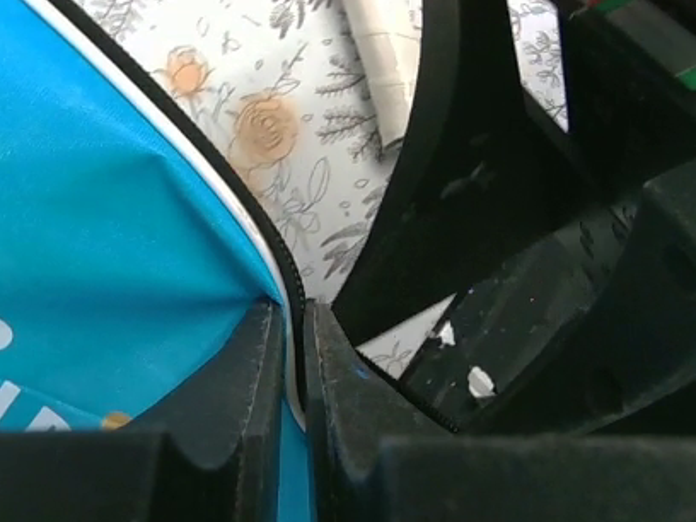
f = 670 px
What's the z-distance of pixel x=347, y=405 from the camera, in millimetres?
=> approximately 89 millimetres
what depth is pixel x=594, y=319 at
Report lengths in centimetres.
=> approximately 12.4 centimetres
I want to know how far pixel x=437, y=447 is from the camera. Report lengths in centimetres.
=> approximately 3.8 centimetres
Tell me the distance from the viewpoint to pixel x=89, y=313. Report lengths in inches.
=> approximately 6.0 inches
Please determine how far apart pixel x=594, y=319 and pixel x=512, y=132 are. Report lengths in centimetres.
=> approximately 6.3 centimetres
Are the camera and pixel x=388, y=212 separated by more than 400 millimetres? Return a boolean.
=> false
